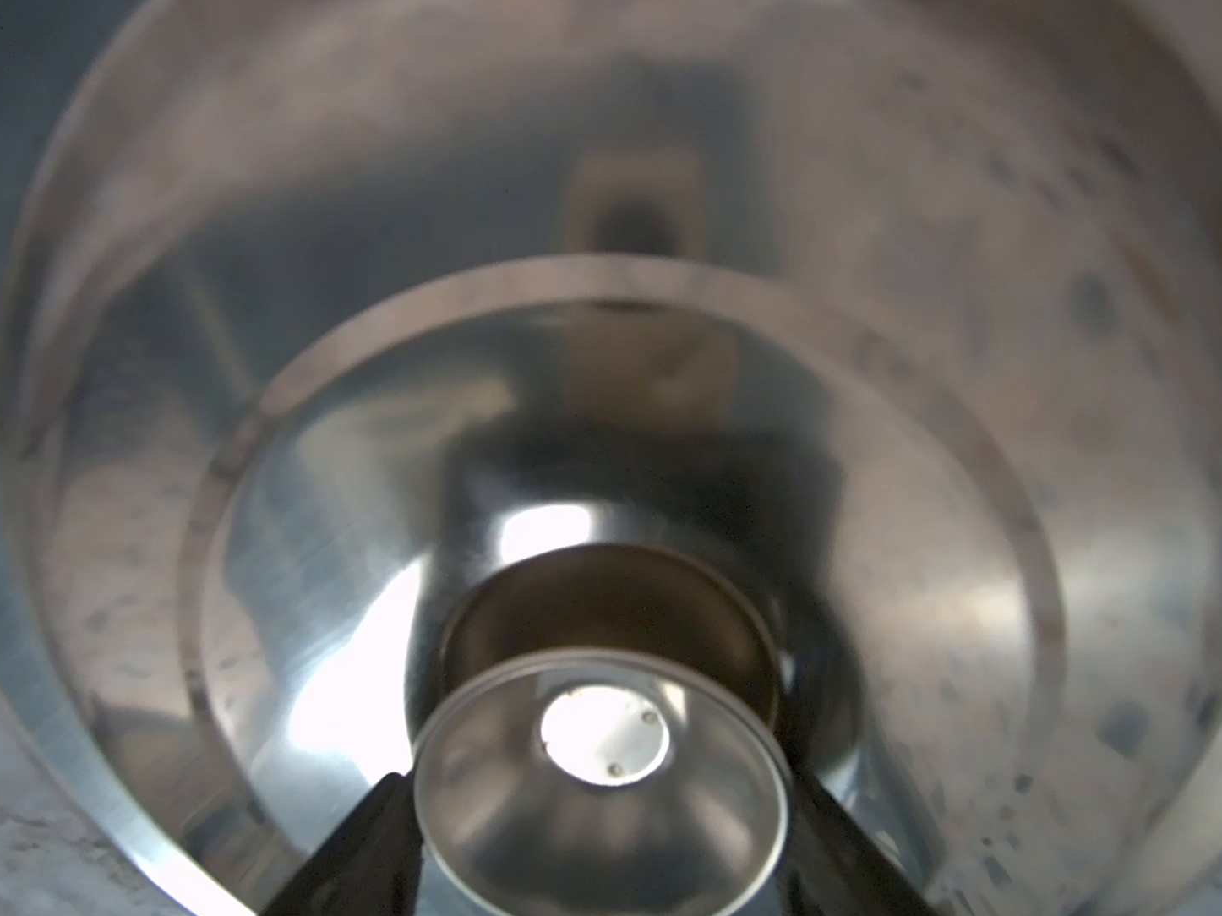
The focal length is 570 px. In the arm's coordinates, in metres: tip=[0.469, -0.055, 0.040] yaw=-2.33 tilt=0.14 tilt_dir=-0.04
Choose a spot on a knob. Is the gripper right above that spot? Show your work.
Knob: at (599, 840)
Spot straight below the gripper: (603, 790)
Offset right in the picture ≈ -0.001 m
Offset up in the picture ≈ -0.008 m
Picture right, in the arm's axes = (cos(yaw), sin(yaw)) = (cos(-2.33), sin(-2.33)) = (-0.688, -0.725)
Picture up, in the arm's axes = (-sin(yaw), cos(yaw)) = (0.725, -0.688)
Move = offset right * picture right + offset up * picture up = -0.001 * (-0.688, -0.725) + (-0.008) * (0.725, -0.688) = (-0.005, 0.006) m
Target = tip + move = (0.469, -0.055) + (-0.005, 0.006) = (0.464, -0.049) m
Distance to move = sqrt((-0.005)^2 + 0.006^2) = 0.008 m
Lined up (within 0.02 m)? 0.008 < 0.02, so yes
